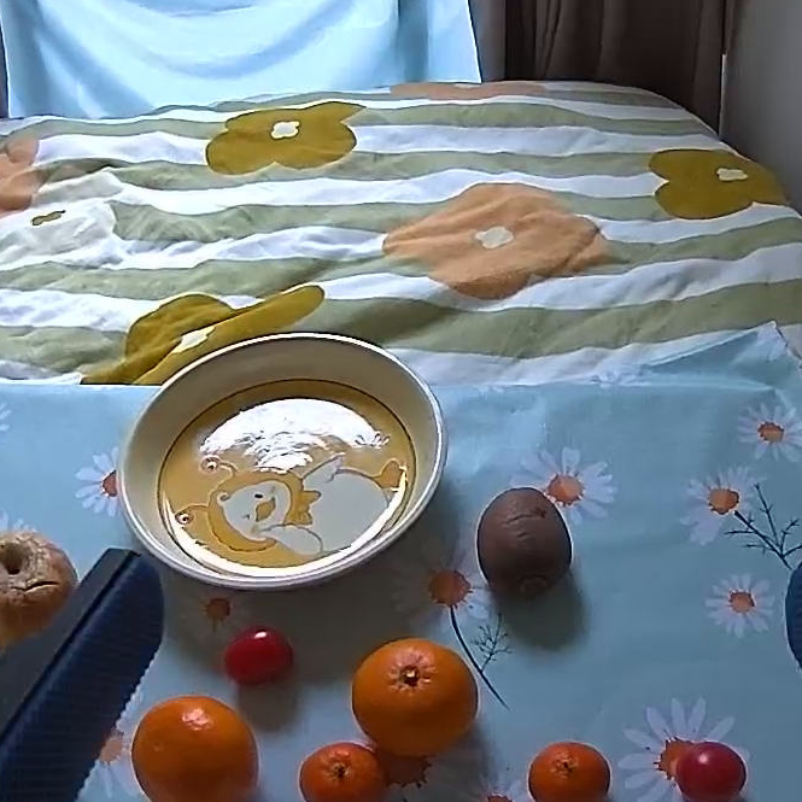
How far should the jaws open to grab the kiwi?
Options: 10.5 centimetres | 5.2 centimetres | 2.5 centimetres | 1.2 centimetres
5.2 centimetres

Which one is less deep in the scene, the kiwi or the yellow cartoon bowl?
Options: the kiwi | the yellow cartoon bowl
the kiwi

